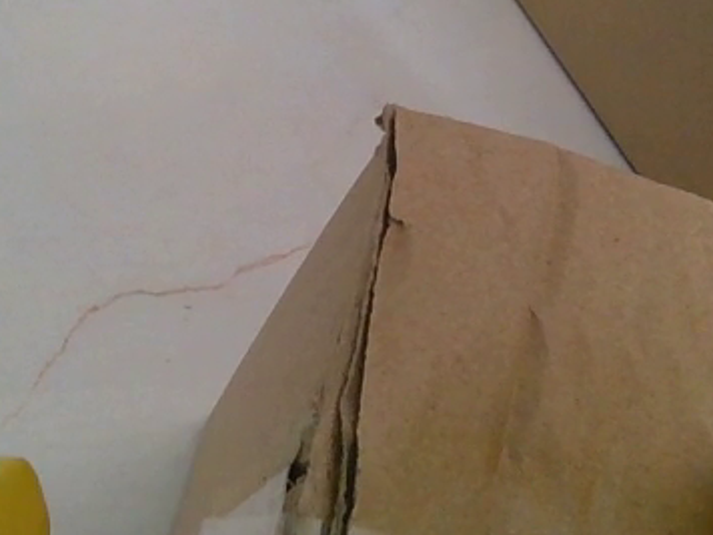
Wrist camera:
what is the distance from camera to the point at (445, 77) minus the distance to the point at (9, 311)
[a] 0.075 m
[b] 0.015 m
[c] 0.044 m
[d] 0.025 m
a

what is the distance from camera to the point at (239, 213) minus the distance to the point at (547, 363)
[a] 0.152 m
[b] 0.096 m
a

what is the distance from camera to the point at (75, 99) minus the distance to the point at (533, 209)
[a] 0.448 m
[b] 0.255 m
[c] 0.788 m
[d] 0.145 m
d

Camera-to-point at (285, 271) range?
[a] 0.503 m
[b] 0.117 m
[c] 0.242 m
[d] 1.045 m
c

Give the 3D distance separating the point at (533, 209) and the point at (9, 311).
[a] 0.084 m
[b] 0.166 m
b

